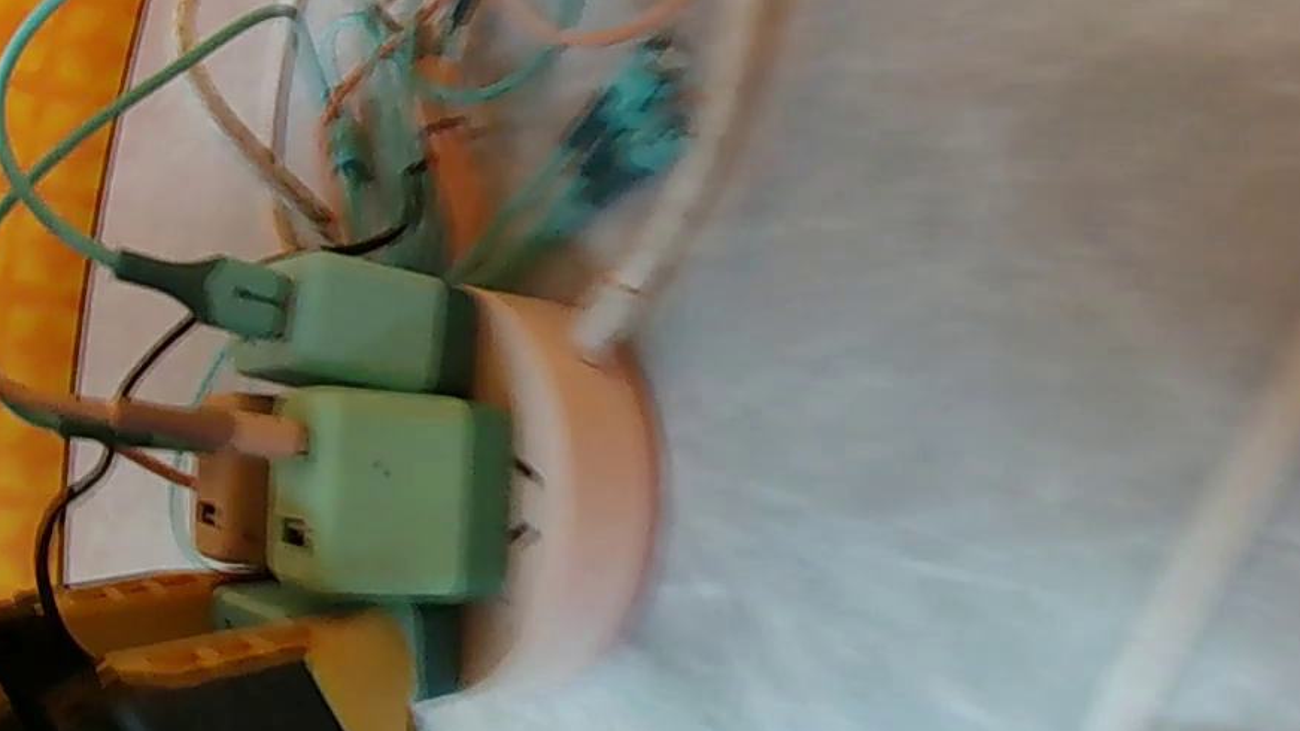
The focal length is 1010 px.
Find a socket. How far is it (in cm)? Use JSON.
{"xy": [583, 500], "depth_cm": 20.2}
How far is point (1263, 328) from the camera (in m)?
0.13
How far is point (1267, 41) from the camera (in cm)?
13.2
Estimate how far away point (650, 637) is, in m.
0.21
